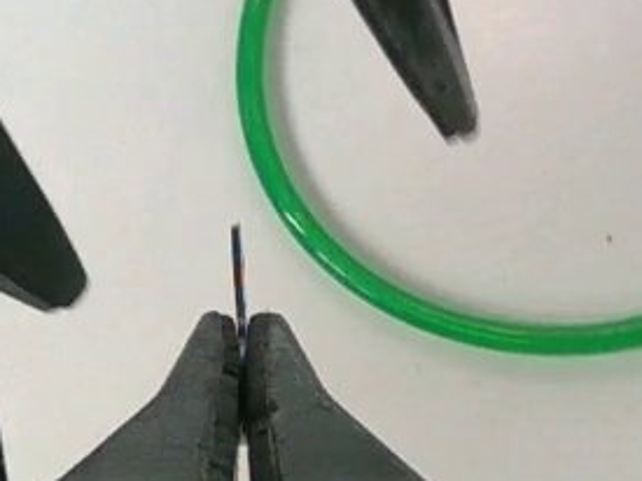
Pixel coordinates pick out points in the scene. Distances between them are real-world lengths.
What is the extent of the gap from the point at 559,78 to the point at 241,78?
138mm

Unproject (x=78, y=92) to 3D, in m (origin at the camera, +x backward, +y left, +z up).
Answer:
(-0.449, 0.111, 0.068)

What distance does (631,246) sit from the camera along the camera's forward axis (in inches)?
16.53

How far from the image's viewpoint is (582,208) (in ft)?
1.395

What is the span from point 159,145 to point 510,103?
0.503 ft

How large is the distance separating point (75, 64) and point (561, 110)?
21.7 centimetres

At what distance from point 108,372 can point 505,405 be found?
0.529 feet

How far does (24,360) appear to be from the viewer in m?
0.417

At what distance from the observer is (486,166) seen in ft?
1.416

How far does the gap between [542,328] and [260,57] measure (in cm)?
16.7

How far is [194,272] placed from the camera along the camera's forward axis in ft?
1.392

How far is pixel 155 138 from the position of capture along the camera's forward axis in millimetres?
442

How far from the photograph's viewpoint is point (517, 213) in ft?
1.396

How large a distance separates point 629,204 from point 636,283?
3.4cm

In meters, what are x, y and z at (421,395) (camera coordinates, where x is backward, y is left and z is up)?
(-0.407, -0.039, -0.062)

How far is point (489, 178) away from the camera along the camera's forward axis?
0.430 m

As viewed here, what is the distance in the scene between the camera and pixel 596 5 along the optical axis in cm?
45.0

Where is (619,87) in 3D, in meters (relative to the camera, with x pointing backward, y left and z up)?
(-0.439, -0.127, 0.066)
